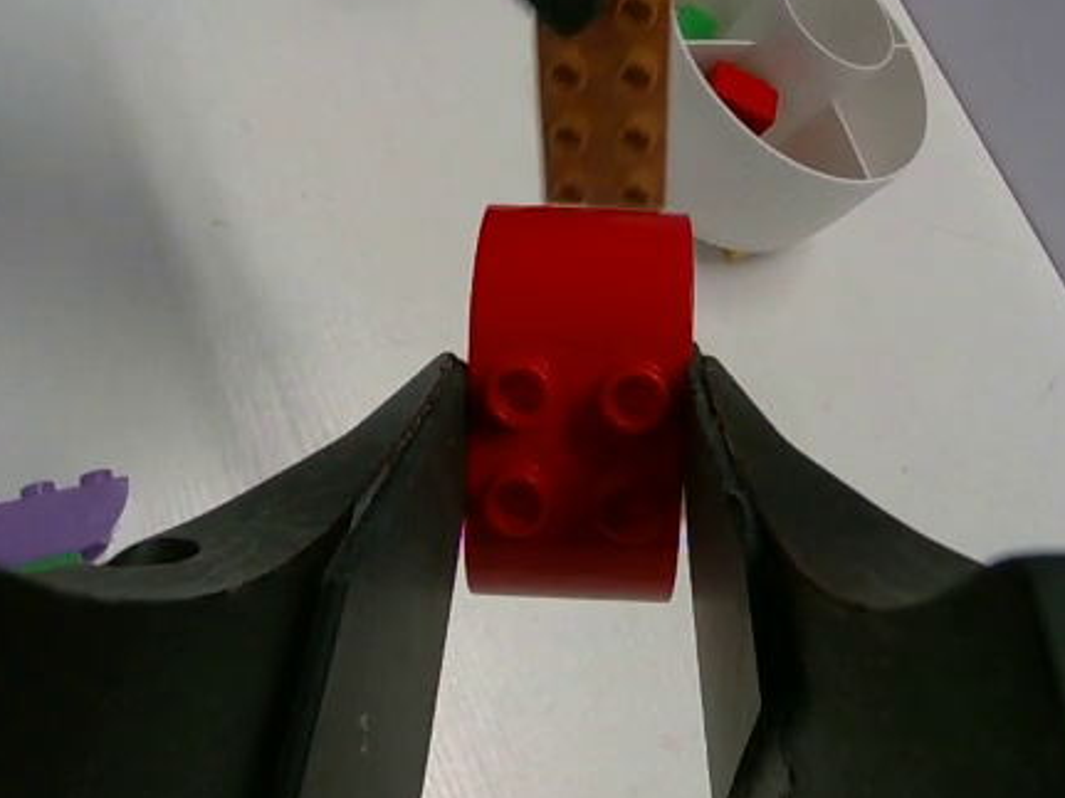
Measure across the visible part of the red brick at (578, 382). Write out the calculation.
Actual span ≈ 5.7 cm
Opposite edges: (570, 597), (586, 207)
Span in pixels = √((586 - 570)² + (597 - 207)²) = 390 px
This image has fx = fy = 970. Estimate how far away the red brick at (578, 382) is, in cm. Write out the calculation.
Distance from the camera = focal length × actual span / span in pixels = 970 × 5.7 / 390 = 14.2 cm
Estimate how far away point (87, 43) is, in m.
0.39
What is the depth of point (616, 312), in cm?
13.7
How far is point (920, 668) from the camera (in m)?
0.04
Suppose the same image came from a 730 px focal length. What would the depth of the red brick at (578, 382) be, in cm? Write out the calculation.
Distance from the camera = focal length × actual span / span in pixels = 730 × 5.7 / 390 = 10.7 cm
